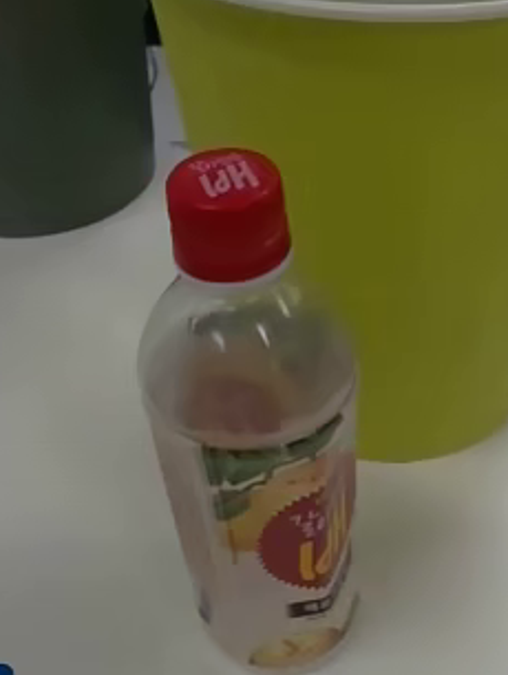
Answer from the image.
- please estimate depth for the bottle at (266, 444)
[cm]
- I'd say 25.0 centimetres.
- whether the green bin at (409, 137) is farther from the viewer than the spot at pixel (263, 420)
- yes
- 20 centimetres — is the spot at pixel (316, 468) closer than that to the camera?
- no
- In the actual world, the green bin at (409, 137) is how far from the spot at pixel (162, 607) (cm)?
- I'd say 22.2 centimetres.
